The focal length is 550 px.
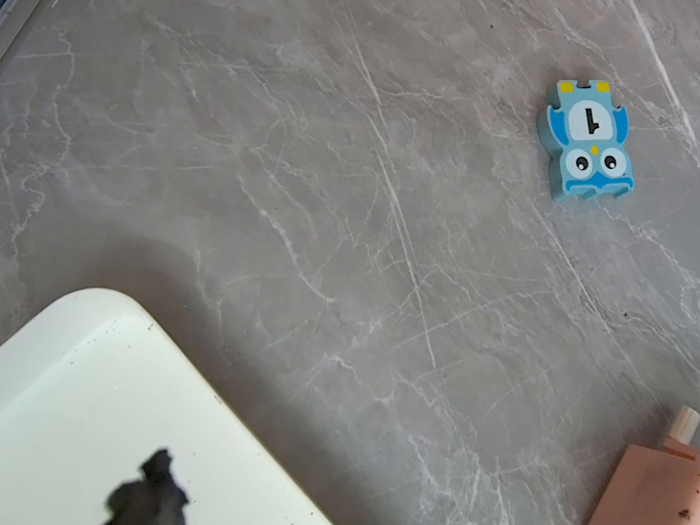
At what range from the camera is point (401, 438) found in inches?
12.00

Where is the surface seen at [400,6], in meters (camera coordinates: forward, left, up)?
(0.341, -0.033, 0.155)

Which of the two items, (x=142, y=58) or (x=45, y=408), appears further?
(x=142, y=58)

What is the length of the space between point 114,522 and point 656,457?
26.1 cm

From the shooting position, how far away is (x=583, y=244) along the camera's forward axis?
1.052 feet

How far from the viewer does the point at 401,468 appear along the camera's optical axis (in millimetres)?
303

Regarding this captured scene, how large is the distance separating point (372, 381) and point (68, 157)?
19.6cm

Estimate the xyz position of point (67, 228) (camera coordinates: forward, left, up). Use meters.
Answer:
(0.319, 0.140, 0.019)

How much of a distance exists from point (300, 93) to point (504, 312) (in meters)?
0.170

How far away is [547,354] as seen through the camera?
0.311 m

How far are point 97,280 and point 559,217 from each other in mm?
256

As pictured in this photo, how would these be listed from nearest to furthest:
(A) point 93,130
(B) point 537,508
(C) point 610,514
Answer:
(C) point 610,514, (B) point 537,508, (A) point 93,130

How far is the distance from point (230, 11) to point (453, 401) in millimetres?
250

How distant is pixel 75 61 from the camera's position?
0.332 metres

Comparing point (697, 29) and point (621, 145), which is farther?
point (697, 29)

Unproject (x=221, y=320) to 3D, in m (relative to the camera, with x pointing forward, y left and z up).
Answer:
(0.313, 0.063, -0.026)

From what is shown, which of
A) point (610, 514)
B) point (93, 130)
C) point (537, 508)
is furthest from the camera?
point (93, 130)

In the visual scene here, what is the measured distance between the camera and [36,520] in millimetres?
298

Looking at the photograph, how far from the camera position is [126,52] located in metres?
0.333

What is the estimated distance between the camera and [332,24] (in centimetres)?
33.8

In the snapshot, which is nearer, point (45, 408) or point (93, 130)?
point (45, 408)

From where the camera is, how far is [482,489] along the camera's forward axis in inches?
11.88

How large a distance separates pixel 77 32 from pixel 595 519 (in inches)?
14.91
